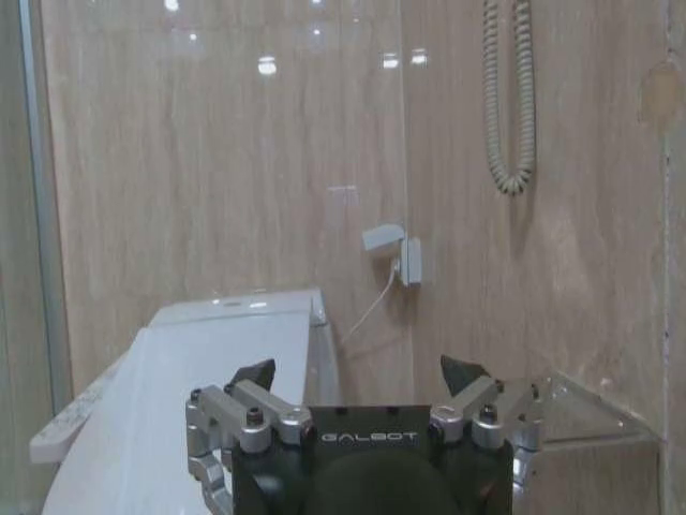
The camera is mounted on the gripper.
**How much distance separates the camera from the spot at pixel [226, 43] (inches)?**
I'd estimate 40.7 inches.

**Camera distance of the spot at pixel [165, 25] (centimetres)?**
102.8 centimetres.

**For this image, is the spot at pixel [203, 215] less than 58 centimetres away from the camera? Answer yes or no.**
no

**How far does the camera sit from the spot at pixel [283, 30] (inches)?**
It's about 40.7 inches away.

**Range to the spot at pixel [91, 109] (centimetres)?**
101.9 centimetres or so.

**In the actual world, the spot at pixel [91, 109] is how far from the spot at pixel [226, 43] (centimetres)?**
Roughly 42.7 centimetres in a straight line.

